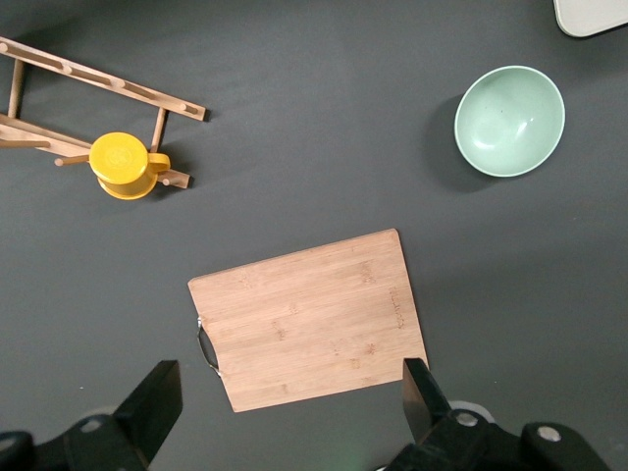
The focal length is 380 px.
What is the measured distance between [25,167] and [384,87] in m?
0.56

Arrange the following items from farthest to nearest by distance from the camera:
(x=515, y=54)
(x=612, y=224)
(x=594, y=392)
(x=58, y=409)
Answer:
(x=58, y=409) → (x=594, y=392) → (x=612, y=224) → (x=515, y=54)

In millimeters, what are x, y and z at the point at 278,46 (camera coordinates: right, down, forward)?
(-54, -267, 523)

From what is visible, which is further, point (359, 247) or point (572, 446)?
point (359, 247)

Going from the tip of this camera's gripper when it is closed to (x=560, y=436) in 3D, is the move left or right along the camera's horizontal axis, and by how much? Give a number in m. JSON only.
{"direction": "right", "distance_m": 0.071}

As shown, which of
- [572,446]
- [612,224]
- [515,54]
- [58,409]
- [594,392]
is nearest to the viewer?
[572,446]

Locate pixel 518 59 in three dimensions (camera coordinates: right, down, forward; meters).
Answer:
(0.271, -0.243, 0.507)

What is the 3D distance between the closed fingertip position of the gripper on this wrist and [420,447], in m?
0.09

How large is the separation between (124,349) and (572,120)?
2.527 ft

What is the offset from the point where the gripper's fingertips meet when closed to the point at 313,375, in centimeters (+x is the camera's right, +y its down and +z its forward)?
(0.5, 15.6, 44.7)

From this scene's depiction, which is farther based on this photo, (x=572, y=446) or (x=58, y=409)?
(x=58, y=409)

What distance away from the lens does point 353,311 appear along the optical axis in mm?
581

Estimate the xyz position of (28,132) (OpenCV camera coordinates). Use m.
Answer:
(-0.384, -0.142, 0.503)

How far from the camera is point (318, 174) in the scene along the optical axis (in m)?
0.56

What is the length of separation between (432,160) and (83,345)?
2.098ft

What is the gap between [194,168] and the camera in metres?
0.56

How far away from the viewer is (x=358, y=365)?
1.970ft

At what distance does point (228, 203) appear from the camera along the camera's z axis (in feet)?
1.88

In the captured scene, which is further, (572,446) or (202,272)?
(202,272)

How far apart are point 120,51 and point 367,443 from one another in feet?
2.37

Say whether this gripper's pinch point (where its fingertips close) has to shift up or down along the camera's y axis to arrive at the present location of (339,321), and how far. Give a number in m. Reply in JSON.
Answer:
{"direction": "down", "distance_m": 0.064}

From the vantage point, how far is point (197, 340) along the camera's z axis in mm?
623

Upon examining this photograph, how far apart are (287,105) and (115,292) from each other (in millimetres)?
406

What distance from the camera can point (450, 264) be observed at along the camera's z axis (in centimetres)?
57.0

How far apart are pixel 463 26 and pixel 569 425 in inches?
24.93

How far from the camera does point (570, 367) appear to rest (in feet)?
1.94

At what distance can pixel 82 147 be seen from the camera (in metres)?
0.53
